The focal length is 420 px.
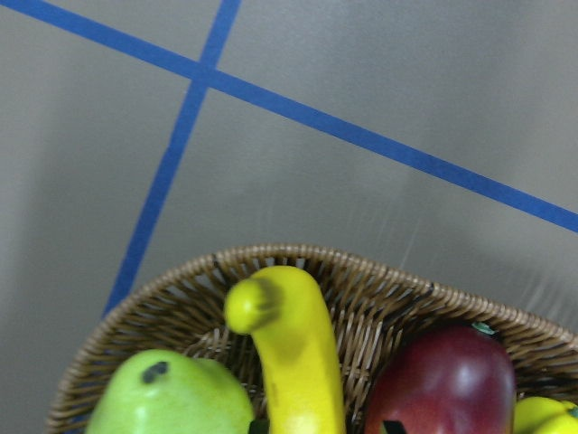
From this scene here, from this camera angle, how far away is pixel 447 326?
0.649 ft

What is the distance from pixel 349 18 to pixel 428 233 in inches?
4.84

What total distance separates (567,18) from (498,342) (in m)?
0.176

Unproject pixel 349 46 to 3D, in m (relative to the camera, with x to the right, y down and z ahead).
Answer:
(0.032, -0.090, 0.221)

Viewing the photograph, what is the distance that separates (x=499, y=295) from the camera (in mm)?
233

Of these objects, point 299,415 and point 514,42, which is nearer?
point 299,415

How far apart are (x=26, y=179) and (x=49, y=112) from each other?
3.7 centimetres

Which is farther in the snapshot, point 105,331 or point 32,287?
point 32,287

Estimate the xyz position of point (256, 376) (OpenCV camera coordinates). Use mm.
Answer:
(-17, 85, 220)

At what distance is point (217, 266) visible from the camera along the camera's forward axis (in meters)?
0.192

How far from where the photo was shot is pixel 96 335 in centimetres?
19.2

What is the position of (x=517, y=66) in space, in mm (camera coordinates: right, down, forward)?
(124, -81, 224)

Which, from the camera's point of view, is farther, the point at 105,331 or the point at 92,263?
the point at 92,263

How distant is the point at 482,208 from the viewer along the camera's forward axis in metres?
0.230

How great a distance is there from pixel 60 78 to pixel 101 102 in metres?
0.025

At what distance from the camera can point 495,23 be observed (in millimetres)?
222

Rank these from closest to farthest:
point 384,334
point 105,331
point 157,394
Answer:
1. point 157,394
2. point 105,331
3. point 384,334

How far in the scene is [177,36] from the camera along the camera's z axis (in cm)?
21.8

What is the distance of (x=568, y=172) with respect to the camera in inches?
9.03

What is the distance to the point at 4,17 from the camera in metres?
0.214

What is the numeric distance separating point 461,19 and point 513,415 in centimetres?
19.8

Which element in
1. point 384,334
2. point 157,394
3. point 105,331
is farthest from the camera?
point 384,334

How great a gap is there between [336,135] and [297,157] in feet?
0.079
